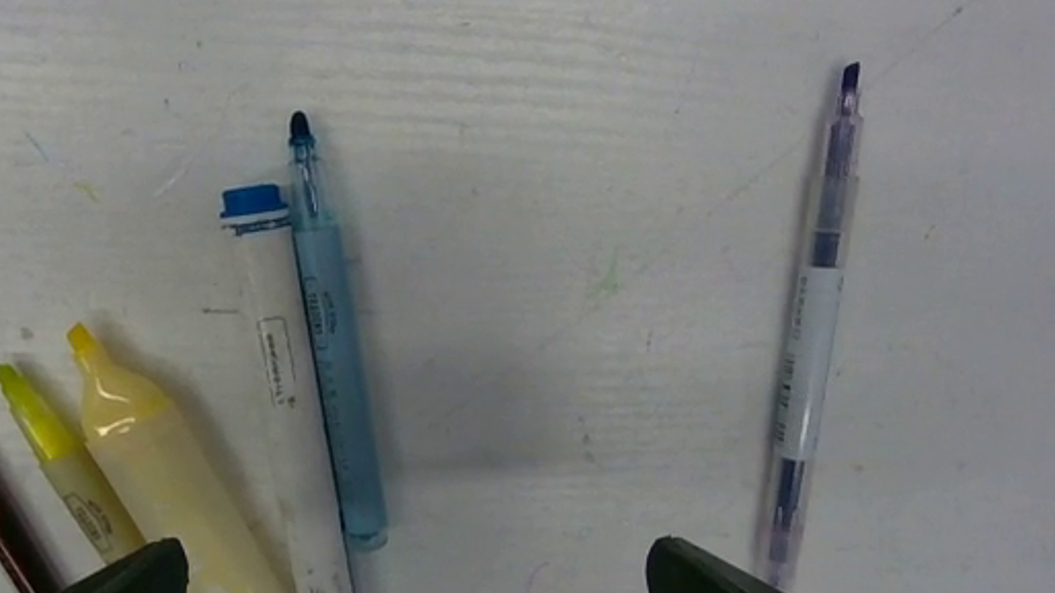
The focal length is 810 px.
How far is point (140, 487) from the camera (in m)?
0.193
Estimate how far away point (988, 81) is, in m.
0.185
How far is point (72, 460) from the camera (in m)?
0.196
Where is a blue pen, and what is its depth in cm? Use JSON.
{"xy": [327, 290], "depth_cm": 18.4}
